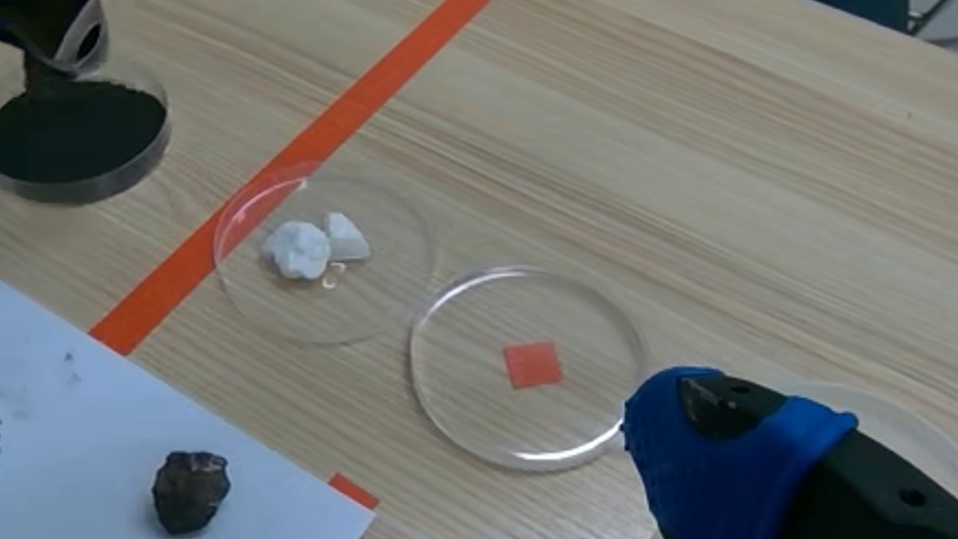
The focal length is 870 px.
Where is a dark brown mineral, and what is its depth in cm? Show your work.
Pixel: (193, 484)
Endpoints: (190, 453), (190, 531)
Apparent size = 531 - 453 = 78 px
Actual size ≈ 2.6 cm
Distance from the camera = focal length × actual size / apparent size = 870 × 2.6 / 78 = 29.0 cm
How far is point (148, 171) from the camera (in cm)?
39.0
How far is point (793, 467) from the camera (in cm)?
8.8
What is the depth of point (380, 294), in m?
0.357
